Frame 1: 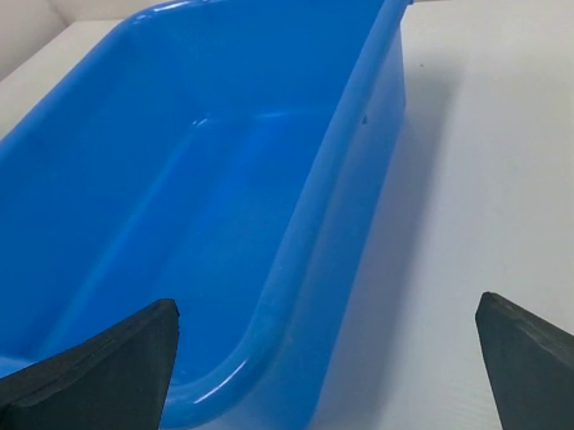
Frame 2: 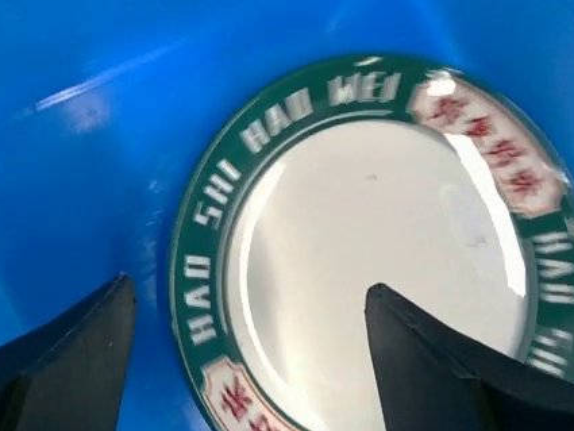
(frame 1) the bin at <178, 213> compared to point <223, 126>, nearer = the bin at <178, 213>
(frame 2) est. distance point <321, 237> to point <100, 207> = 9 cm
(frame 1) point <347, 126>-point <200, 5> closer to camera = point <347, 126>
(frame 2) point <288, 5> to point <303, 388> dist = 16 cm
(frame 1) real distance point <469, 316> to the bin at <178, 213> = 28 cm
